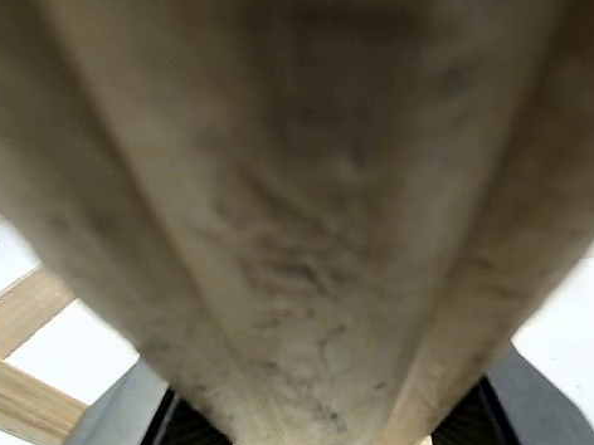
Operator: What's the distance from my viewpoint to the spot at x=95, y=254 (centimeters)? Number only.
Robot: 4.2
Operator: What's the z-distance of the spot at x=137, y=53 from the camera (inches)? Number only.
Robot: 1.2
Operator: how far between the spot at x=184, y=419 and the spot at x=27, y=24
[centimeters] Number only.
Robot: 5.6
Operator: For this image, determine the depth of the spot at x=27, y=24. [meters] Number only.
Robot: 0.032
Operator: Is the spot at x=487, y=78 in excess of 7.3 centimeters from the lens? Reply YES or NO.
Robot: NO.
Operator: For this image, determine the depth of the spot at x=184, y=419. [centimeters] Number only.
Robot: 6.1
